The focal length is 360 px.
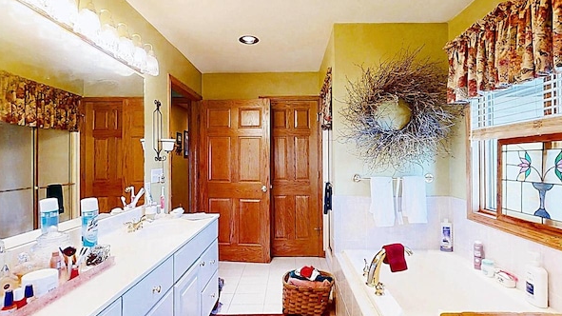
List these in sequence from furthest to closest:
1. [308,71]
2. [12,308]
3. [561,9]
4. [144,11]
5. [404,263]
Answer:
[308,71]
[144,11]
[404,263]
[561,9]
[12,308]

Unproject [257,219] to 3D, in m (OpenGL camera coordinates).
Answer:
(-0.29, -0.75, -4.41)

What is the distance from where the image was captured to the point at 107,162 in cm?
224

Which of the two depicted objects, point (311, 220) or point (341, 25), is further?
point (311, 220)

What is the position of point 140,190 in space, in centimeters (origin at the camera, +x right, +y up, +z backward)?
(-101, -24, -262)

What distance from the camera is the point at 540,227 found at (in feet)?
6.23

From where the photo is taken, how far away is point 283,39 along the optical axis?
130 inches

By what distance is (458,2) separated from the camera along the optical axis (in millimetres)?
2498

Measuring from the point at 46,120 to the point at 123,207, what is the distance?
0.87m

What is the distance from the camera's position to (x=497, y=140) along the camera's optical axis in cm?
231

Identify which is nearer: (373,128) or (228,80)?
(373,128)

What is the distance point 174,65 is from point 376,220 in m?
2.31

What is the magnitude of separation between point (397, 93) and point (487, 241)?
46.5 inches

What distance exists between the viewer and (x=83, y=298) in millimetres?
1270

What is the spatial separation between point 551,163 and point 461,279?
0.97 meters

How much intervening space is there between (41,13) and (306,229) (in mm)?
3609

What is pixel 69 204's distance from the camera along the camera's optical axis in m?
1.89

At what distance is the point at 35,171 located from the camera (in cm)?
167

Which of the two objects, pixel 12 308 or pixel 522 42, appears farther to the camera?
pixel 522 42

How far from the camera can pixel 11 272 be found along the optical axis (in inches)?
54.6

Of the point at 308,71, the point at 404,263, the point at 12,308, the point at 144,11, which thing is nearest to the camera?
the point at 12,308

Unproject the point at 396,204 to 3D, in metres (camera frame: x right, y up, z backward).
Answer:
(0.91, -0.36, -2.83)

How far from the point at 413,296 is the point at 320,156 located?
87.6 inches
